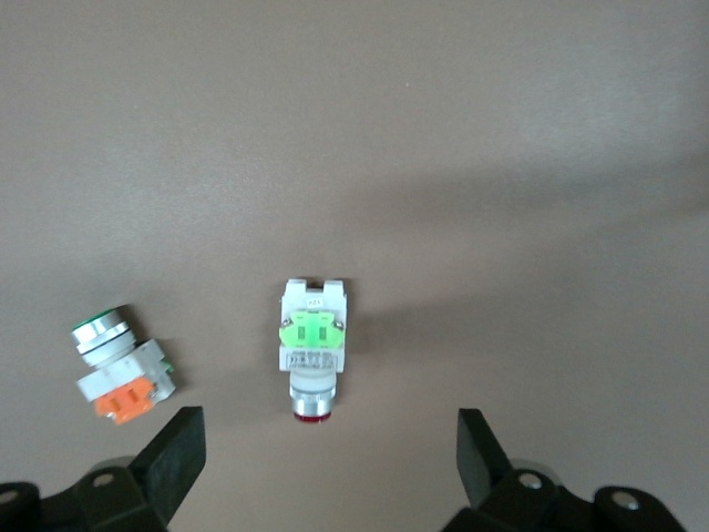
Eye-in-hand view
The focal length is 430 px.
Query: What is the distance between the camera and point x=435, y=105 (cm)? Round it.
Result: Roughly 25 cm
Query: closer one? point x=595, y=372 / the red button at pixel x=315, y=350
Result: The red button at pixel x=315, y=350
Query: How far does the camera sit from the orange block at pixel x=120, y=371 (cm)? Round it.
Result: Roughly 24 cm
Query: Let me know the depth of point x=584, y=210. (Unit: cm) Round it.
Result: Roughly 27 cm
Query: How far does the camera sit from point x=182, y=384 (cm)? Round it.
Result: Roughly 28 cm
